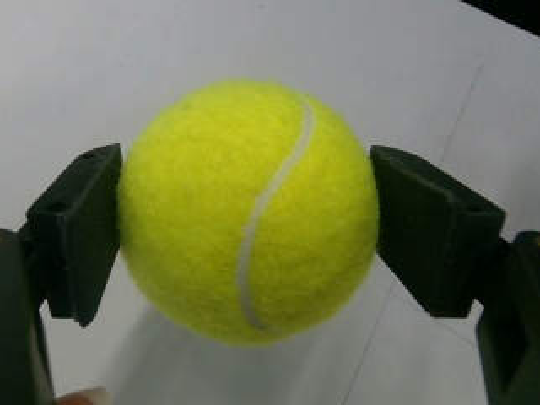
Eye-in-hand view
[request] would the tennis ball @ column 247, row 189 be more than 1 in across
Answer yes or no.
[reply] yes
